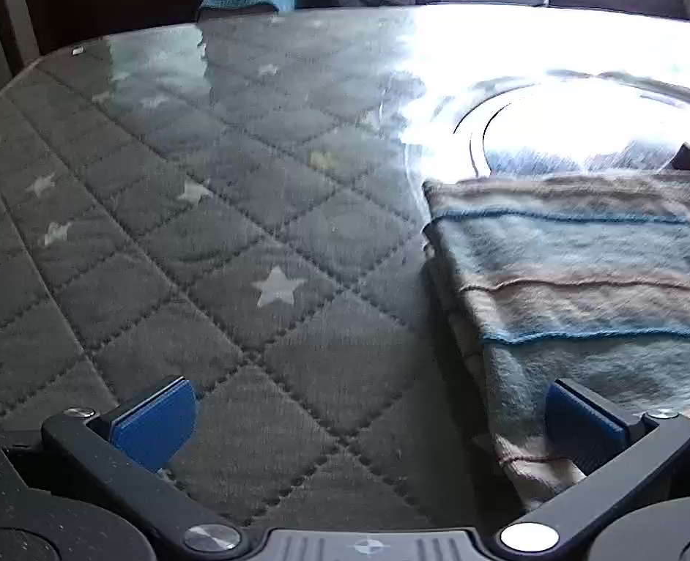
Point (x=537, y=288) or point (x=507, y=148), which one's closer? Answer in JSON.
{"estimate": "point (x=537, y=288)"}
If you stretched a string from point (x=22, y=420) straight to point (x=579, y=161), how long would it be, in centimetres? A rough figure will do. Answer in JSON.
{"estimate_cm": 32}
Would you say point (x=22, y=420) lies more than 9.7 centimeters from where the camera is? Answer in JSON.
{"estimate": true}
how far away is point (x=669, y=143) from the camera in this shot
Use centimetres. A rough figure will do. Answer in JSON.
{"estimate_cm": 32}
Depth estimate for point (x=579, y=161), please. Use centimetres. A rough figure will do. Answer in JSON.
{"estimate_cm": 30}
